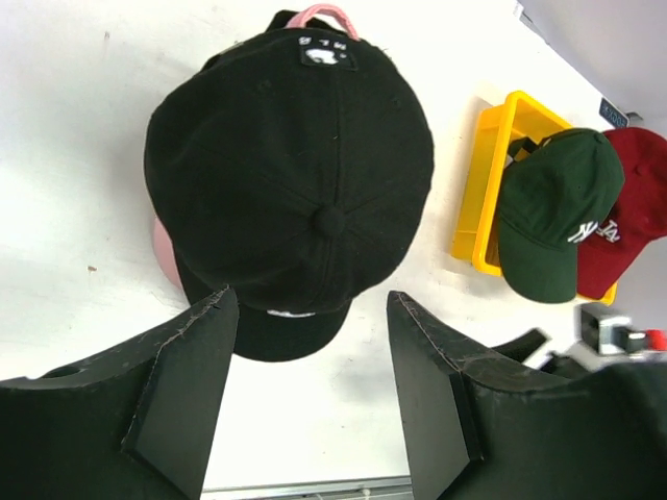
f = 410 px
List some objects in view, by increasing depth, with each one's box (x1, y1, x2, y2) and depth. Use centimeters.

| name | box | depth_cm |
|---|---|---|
| black baseball cap | [145, 10, 434, 361] | 20.1 |
| dark green baseball cap | [496, 128, 624, 303] | 50.6 |
| dark red baseball cap | [577, 127, 667, 299] | 58.2 |
| yellow plastic bin | [451, 91, 617, 305] | 58.5 |

